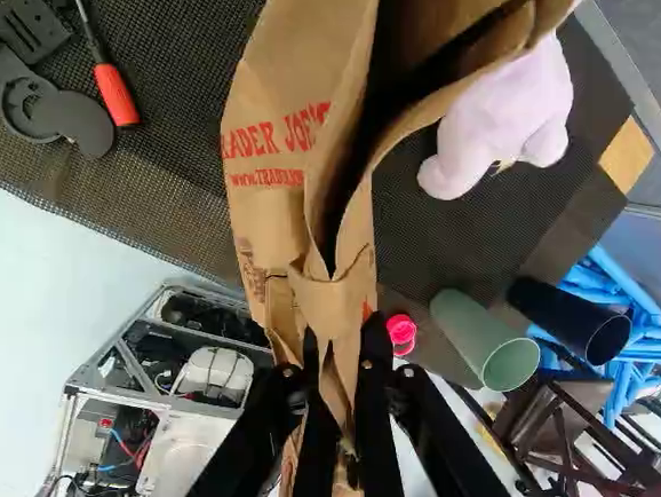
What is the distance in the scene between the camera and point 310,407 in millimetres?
108

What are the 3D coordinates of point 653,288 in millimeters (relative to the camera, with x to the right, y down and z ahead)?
(1420, 173, 1078)

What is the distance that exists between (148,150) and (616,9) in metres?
0.682

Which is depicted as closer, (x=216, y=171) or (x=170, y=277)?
(x=216, y=171)

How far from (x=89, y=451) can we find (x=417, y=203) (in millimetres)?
965

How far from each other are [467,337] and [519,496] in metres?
2.963

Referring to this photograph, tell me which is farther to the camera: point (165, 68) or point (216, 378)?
point (216, 378)

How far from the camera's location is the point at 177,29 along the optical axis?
0.330 metres

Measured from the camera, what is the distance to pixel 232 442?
0.095m

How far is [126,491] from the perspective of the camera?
634 mm

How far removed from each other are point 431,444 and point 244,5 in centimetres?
46.0

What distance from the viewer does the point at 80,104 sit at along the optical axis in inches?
12.85

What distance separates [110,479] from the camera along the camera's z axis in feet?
2.214

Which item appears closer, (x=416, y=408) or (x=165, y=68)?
(x=416, y=408)

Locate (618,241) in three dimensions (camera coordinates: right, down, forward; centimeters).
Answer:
(109.0, -2.9, 95.5)

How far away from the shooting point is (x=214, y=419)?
58.5 centimetres

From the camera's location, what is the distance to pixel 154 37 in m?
0.328
